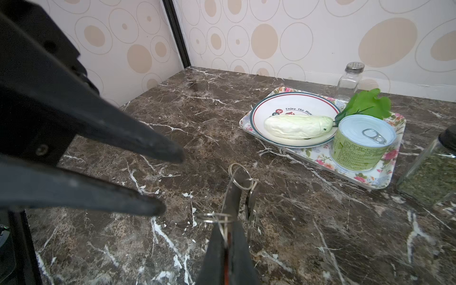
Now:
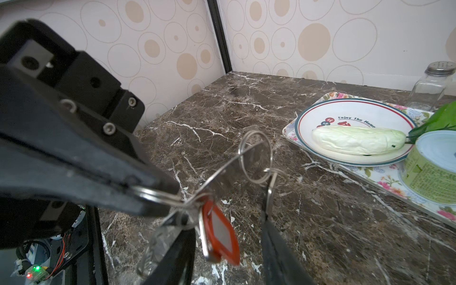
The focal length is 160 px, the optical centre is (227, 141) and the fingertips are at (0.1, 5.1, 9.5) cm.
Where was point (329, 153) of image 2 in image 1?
[279, 139]
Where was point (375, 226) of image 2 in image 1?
[314, 196]
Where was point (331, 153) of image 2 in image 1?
[280, 139]
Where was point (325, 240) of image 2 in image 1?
[276, 214]
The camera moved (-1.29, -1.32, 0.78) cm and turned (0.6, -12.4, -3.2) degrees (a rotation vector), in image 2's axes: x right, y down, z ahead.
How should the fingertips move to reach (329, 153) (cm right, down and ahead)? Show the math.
In image 1: (279, 139)
Lens distortion: small
With the camera's turn undone = (279, 139) rotated by (-0.6, 12.4, 3.2) degrees = (321, 145)
Shift in x = 321 − 329 = -8 px, too small to triangulate
Estimated depth ≈ 28.6 cm
Right of the camera ≈ 18.4 cm
Down from the camera ≈ 2.0 cm
Offset = (right, down, depth) − fingertips = (18.4, 2.0, 28.6) − (0.1, 5.1, 9.5) = (18.3, -3.1, 19.1) cm
Between the fingers? no
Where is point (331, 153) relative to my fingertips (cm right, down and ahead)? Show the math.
In image 1: (280, 139)
Lens distortion: small
With the camera's turn undone = (280, 139) rotated by (-0.6, 12.4, 3.2) degrees = (322, 145)
Shift in x = 322 − 331 = -9 px, too small to triangulate
Estimated depth ≈ 28.4 cm
Right of the camera ≈ 18.6 cm
Down from the camera ≈ 2.0 cm
Offset = (right, down, depth) − fingertips = (18.6, 2.0, 28.4) − (0.1, 5.1, 9.5) = (18.5, -3.1, 18.9) cm
Between the fingers? no
